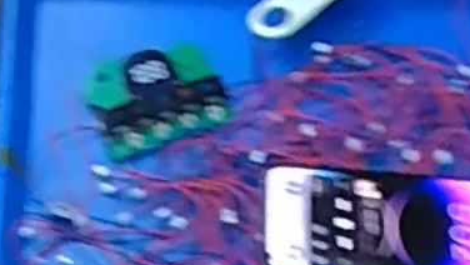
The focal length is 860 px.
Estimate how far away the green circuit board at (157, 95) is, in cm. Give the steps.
Endpoints: (96, 120), (216, 73)
Physical size ≈ 8.2 cm
Apparent size = √((216 − 96)² + (120 − 73)²) = 129 px
Depth = focal length × physical size ÷ apparent size = 860 × 8.2 ÷ 129 = 54.7 cm
